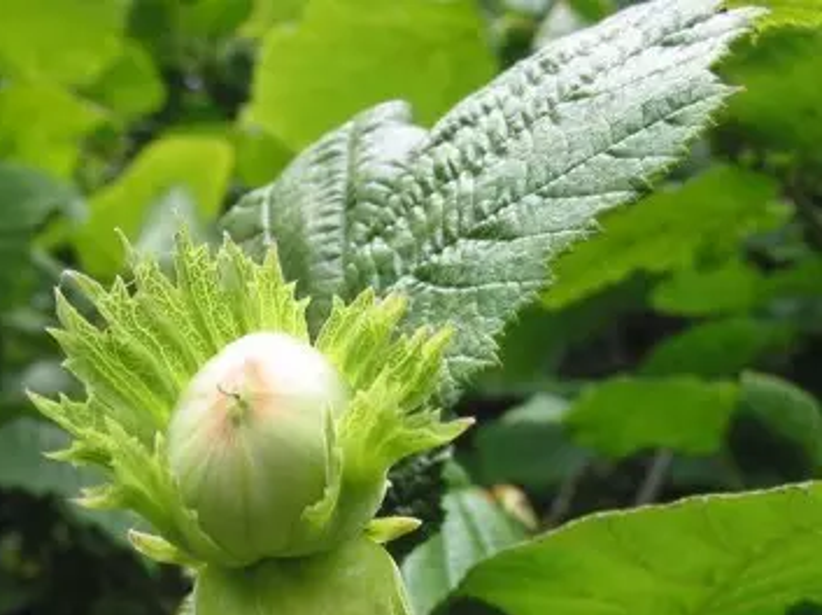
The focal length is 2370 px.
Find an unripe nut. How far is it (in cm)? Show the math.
Position in the image: (254, 443)
Opposite edges: (234, 562), (275, 334)
Span in pixels = √((275 − 234)² + (562 − 334)²) = 232 px
Real span ≈ 1.8 cm
Depth = focal length × real span ÷ span in pixels = 2370 × 1.8 ÷ 232 = 18.4 cm
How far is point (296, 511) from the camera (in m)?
0.184
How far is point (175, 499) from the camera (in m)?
0.185
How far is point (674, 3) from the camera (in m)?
0.227
